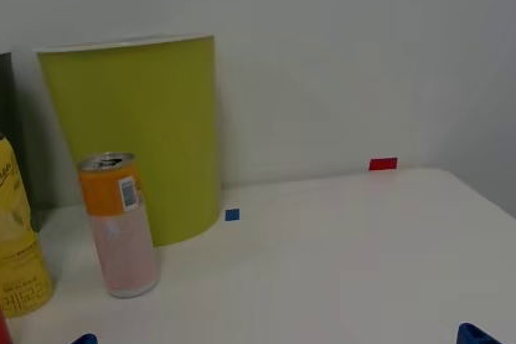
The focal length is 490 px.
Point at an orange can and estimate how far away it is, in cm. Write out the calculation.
Location: (120, 222)
Edges: (103, 154), (137, 295)
Span in pixels = √((137 − 103)² + (295 − 154)²) = 145 px
Real span ≈ 13.9 cm
Distance from the camera = focal length × real span / span in pixels = 490 × 13.9 / 145 = 47.0 cm
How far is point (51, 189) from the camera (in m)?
0.721
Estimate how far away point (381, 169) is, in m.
0.771
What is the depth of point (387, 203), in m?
0.649
